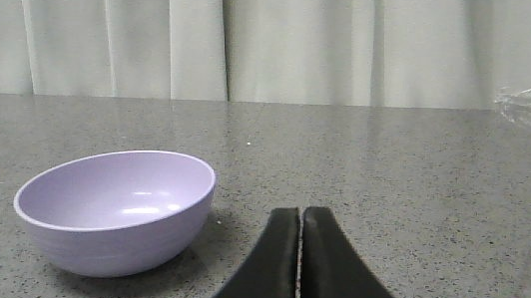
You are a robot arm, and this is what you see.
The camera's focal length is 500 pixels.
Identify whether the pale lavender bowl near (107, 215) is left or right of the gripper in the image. left
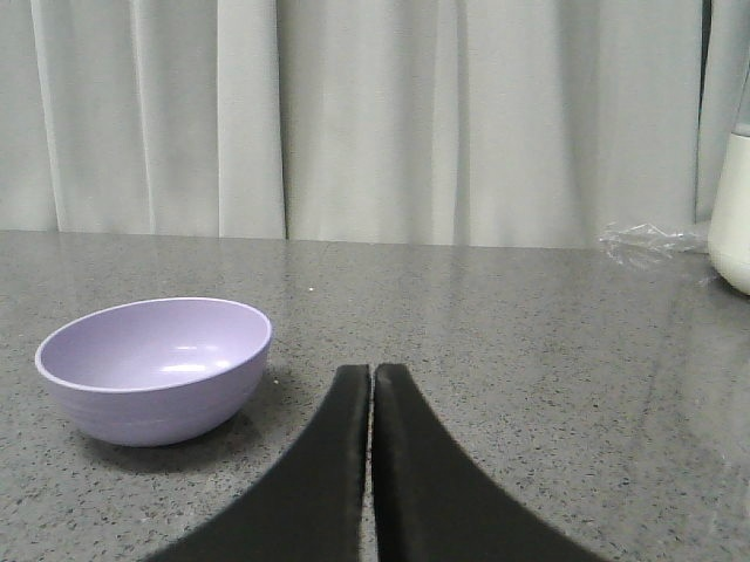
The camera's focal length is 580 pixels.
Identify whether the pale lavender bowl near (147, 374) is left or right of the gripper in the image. left
